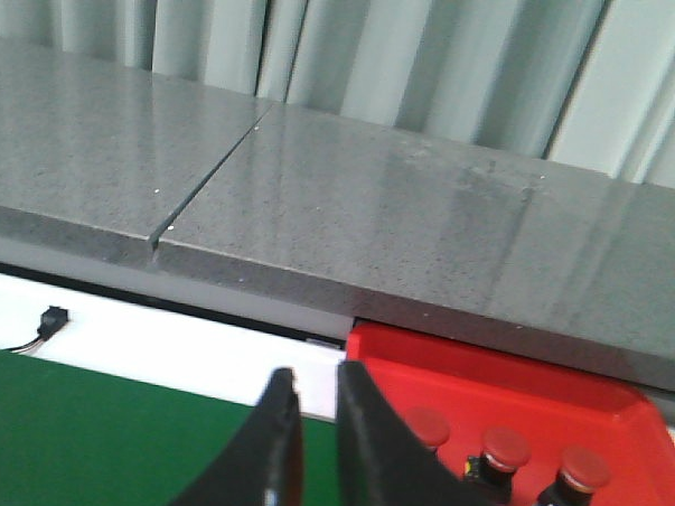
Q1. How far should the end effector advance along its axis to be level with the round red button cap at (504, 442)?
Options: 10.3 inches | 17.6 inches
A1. 10.3 inches

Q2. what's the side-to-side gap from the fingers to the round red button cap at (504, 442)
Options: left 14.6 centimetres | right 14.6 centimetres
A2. right 14.6 centimetres

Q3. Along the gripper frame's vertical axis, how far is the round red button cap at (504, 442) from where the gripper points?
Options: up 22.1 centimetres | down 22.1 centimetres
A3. down 22.1 centimetres

